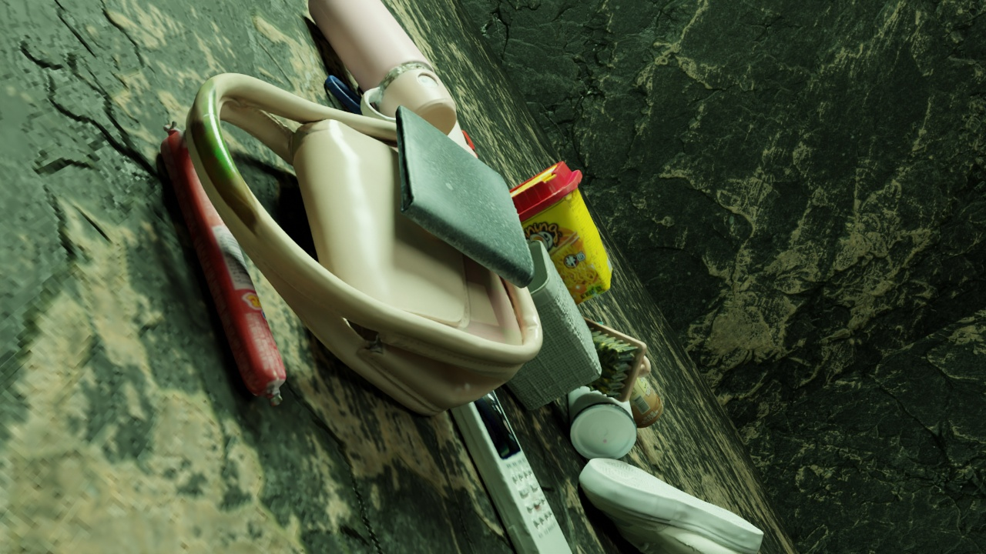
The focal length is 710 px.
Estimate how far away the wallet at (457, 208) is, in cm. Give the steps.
Opposite edges: (400, 106), (527, 285)
Actual size across the line of sight: about 14.1 cm
Size in the image = sqrt((527 - 400)^2 + (285 - 106)^2) = 219 px
Distance from the camera = focal length * actual size / size in the image = 710 * 14.1 / 219 = 45.7 cm
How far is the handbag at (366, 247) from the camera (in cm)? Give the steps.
Opposite edges: (227, 74), (481, 397)
Actual size across the line of sight: about 24.1 cm
Size in the image = sqrt((481 - 227)^2 + (397 - 74)^2) = 411 px
Distance from the camera = focal length * actual size / size in the image = 710 * 24.1 / 411 = 41.6 cm
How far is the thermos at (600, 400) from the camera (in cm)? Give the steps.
Opposite edges: (601, 324), (588, 460)
Actual size across the line of sight: about 15.5 cm
Size in the image = sqrt((601 - 588)^2 + (460 - 324)^2) = 137 px
Distance from the camera = focal length * actual size / size in the image = 710 * 15.5 / 137 = 80.3 cm
